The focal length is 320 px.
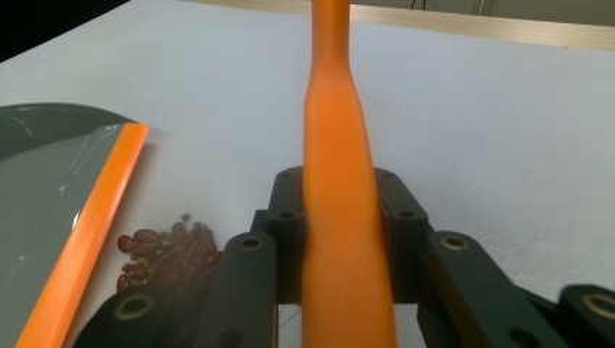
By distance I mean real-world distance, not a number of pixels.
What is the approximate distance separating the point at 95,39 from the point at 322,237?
48.3cm

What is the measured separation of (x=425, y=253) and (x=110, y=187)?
203 millimetres

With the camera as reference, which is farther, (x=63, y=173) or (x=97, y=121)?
(x=97, y=121)

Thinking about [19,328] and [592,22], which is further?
[592,22]

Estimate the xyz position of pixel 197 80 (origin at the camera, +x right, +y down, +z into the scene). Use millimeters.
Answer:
(-108, -92, 313)

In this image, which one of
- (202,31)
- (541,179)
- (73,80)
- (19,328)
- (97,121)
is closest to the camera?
(19,328)

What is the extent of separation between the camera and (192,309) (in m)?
0.06

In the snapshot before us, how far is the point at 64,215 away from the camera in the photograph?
20.4 centimetres

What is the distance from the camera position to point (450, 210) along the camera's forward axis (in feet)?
0.59

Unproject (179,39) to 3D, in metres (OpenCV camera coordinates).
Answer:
(-0.157, -0.164, 0.385)

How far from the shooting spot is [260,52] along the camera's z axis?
33.7 centimetres

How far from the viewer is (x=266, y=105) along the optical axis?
270 mm

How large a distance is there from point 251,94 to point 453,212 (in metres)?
0.19

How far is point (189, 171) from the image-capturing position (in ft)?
0.74

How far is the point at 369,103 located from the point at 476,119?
0.08m

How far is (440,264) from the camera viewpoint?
6.3 cm

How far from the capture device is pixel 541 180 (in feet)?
0.61

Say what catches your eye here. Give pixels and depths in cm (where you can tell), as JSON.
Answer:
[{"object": "orange handle", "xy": [344, 180]}, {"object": "beans", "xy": [170, 251], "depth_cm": 18.0}]
